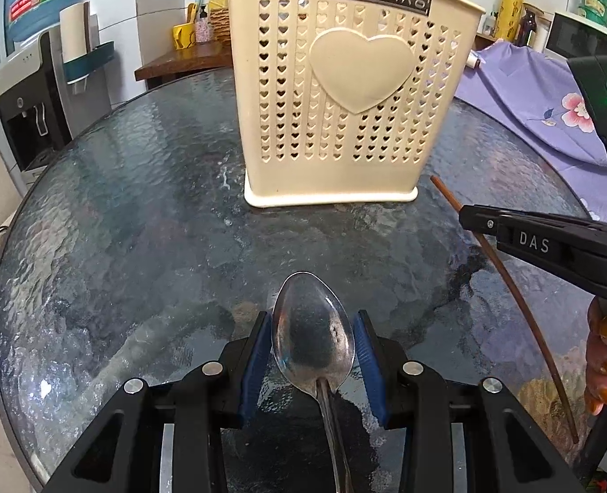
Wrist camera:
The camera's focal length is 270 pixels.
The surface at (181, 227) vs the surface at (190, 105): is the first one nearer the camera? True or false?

True

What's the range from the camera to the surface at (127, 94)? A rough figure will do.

Approx. 68 cm

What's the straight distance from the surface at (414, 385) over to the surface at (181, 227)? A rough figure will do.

Approx. 17 cm

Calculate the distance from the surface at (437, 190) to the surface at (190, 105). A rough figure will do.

Approx. 34 cm

